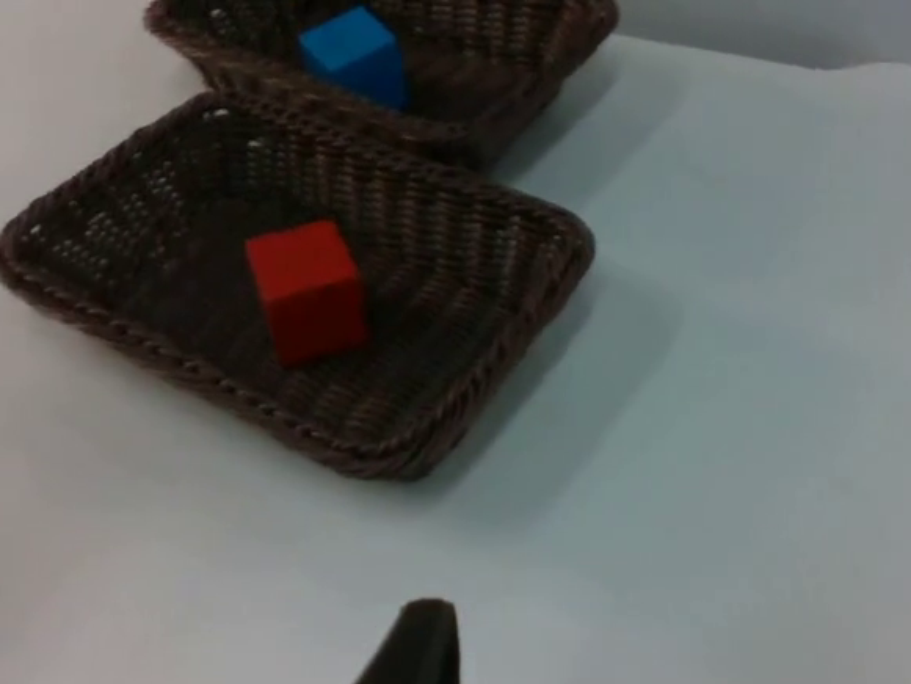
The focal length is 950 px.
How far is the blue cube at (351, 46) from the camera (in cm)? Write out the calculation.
True size ~ 6.6 cm
Edges: (310, 29), (403, 69)
Size in the image = sqrt((403 - 310)**2 + (69 - 29)**2) = 101 px
Distance = focal length * true size / size in the image = 950 * 6.6 / 101 = 62.1 cm
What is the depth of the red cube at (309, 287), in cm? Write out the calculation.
True size ~ 6.8 cm
Edges: (293, 230), (329, 353)
Size in the image = sqrt((329 - 293)**2 + (353 - 230)**2) = 128 px
Distance = focal length * true size / size in the image = 950 * 6.8 / 128 = 50.5 cm
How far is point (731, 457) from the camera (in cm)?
47.6
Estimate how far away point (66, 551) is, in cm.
45.9
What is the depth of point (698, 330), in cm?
53.5
